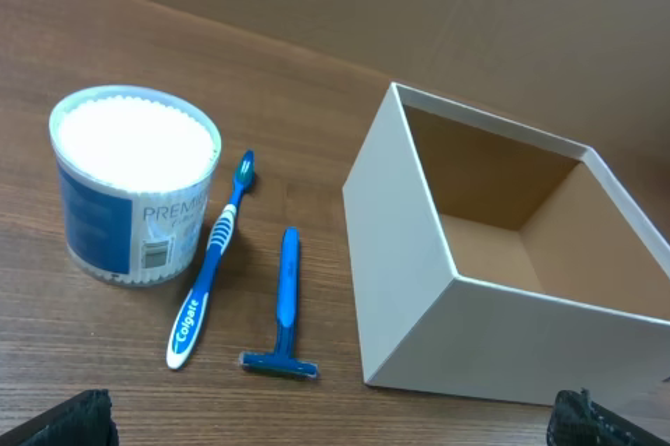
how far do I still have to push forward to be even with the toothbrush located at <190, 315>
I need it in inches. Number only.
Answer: 5.4
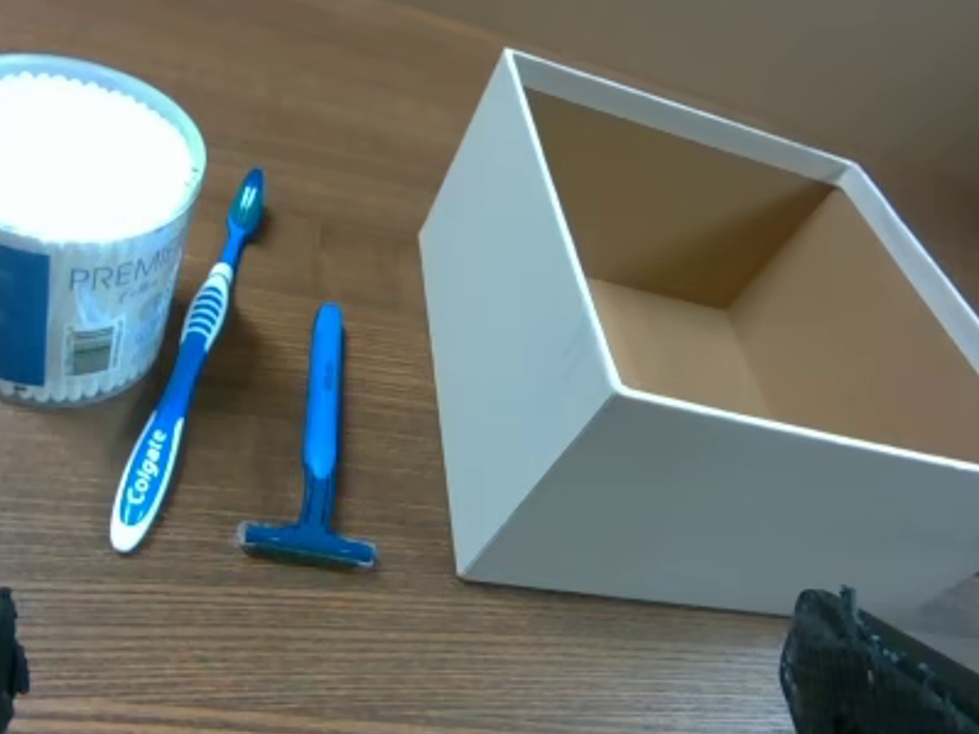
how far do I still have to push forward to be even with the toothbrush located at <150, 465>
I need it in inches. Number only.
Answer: 5.3
